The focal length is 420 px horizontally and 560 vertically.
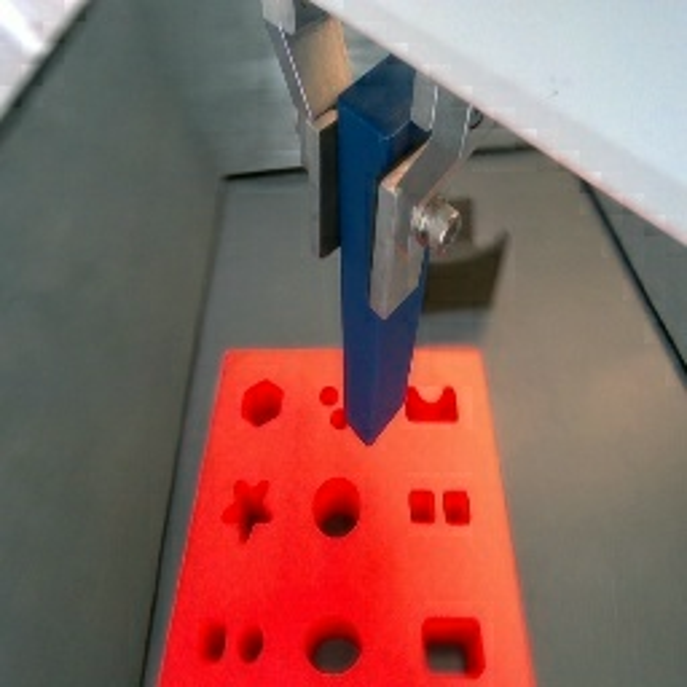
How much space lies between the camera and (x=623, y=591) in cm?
31.6

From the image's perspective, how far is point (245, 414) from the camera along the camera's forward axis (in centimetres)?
36.0

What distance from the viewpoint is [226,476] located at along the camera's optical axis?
32.6 centimetres

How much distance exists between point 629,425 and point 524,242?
201mm

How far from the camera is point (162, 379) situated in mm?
406

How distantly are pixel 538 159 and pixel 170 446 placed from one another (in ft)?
1.83

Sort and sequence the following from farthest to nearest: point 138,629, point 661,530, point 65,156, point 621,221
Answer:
point 621,221 > point 65,156 > point 661,530 > point 138,629

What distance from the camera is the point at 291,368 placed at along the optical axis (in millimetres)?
374

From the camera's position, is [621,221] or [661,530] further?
[621,221]

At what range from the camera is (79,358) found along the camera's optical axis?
0.35 meters

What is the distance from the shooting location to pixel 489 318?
0.46 metres

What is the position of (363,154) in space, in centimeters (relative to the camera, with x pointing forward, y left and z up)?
(11.7, -0.8, 4.0)

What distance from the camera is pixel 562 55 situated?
0.203 ft

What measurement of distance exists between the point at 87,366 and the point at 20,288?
0.222 ft

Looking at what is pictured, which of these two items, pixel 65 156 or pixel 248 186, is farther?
pixel 248 186

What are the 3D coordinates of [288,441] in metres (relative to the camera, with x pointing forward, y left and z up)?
(0.339, 0.038, -0.057)

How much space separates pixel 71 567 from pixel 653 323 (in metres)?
0.56

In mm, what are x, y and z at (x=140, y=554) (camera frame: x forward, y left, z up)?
(333, 156, -125)

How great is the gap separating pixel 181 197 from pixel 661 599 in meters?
0.56

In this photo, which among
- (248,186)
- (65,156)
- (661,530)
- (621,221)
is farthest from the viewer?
(248,186)

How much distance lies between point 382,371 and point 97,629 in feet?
0.85

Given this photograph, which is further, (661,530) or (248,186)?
(248,186)

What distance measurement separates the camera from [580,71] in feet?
0.20
